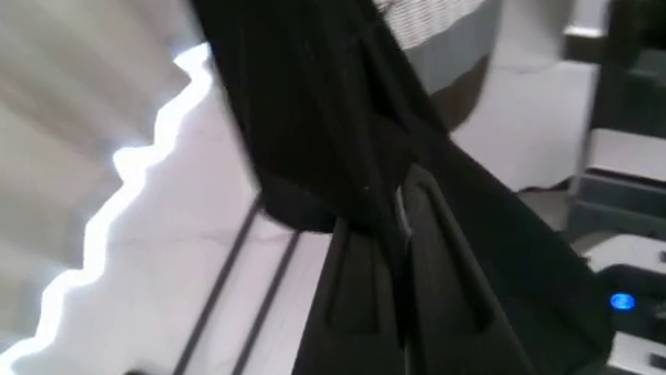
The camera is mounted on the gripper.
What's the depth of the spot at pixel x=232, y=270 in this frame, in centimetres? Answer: Maybe 123.0 centimetres.
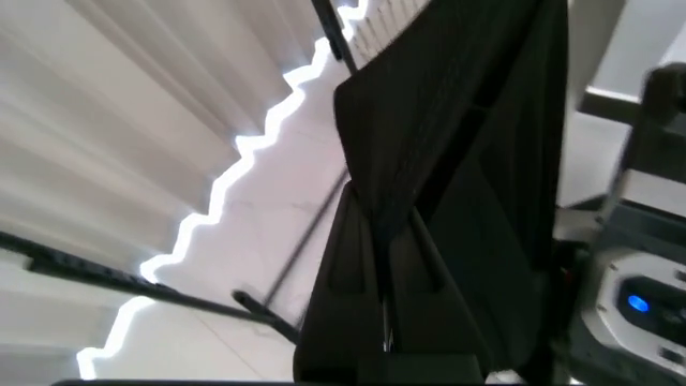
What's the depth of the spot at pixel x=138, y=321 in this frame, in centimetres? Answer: Maybe 126.5 centimetres.
